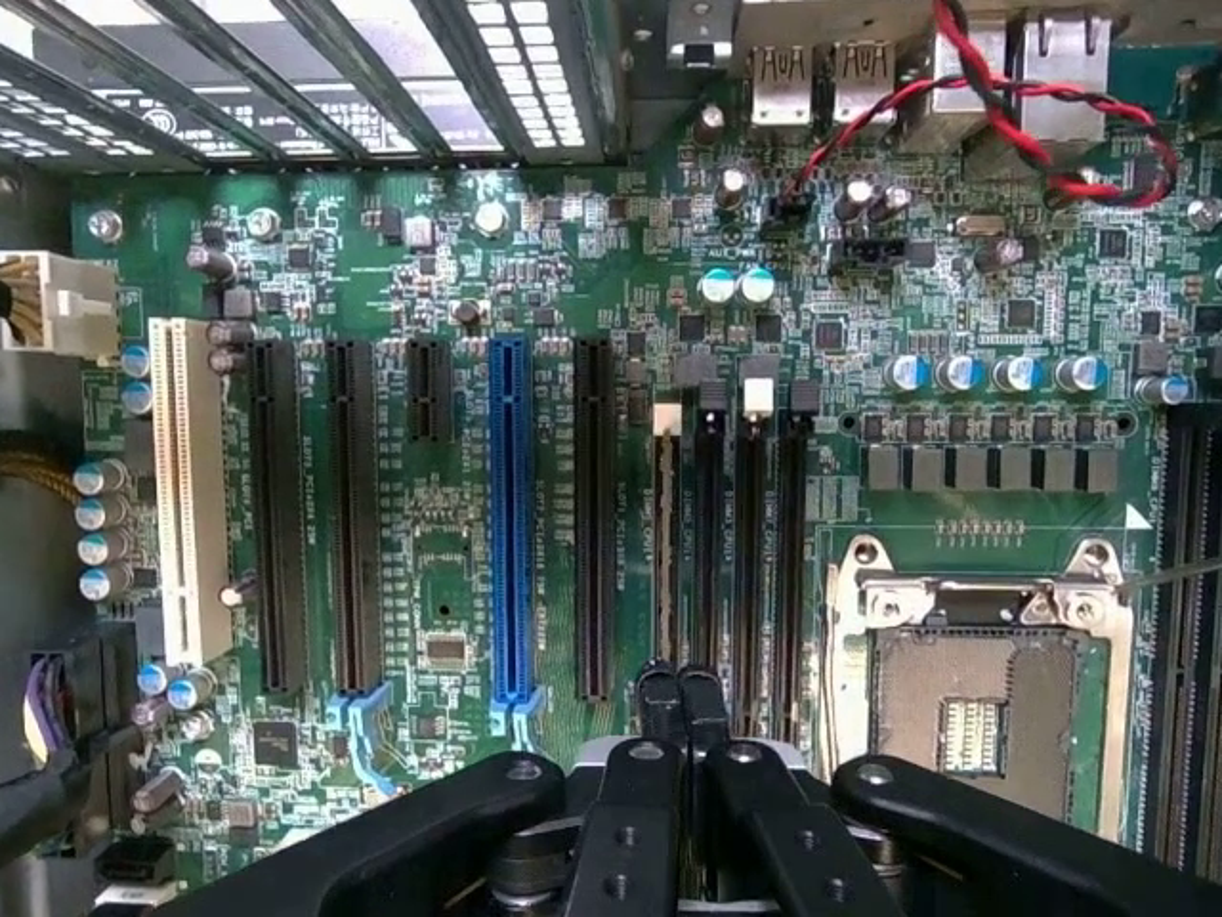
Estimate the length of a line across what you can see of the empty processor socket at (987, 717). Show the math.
Physical size ≈ 5.0 cm
Opposite edges: (873, 706), (1071, 726)
Apparent size = √((1071 - 873)² + (726 - 706)²) = 199 px
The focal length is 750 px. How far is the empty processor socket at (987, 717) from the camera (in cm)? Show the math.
Distance from the camera = focal length × physical size / apparent size = 750 × 5.0 / 199 = 18.8 cm
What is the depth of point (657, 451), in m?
0.185
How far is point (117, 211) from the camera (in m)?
0.191
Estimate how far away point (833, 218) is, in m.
0.181
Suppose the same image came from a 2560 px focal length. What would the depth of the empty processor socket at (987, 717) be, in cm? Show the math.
Distance from the camera = focal length × physical size / apparent size = 2560 × 5.0 / 199 = 64.3 cm
